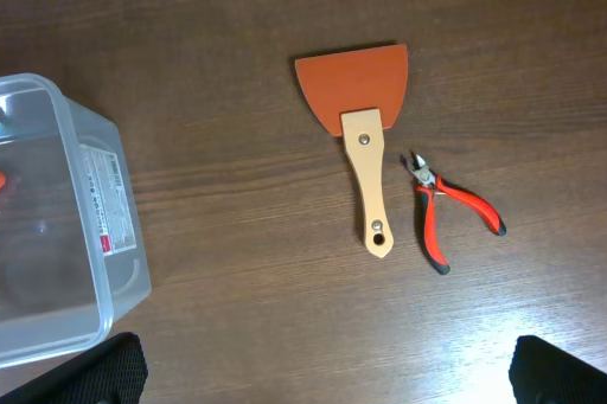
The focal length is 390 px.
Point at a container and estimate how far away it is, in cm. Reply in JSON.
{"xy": [49, 277], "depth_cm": 35.0}
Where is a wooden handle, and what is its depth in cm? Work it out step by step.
Pixel: (363, 124)
Edges: (359, 112), (381, 257)
Size in the image = √((381 − 359)² + (257 − 112)²) = 147 px
Real size ≈ 12.9 cm
Distance = focal length × real size / size in the image = 390 × 12.9 / 147 = 34.2 cm
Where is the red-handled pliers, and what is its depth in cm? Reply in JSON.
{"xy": [434, 184], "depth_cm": 34.6}
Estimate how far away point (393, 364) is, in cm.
36.0
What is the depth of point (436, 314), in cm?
36.0
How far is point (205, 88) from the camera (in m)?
0.349
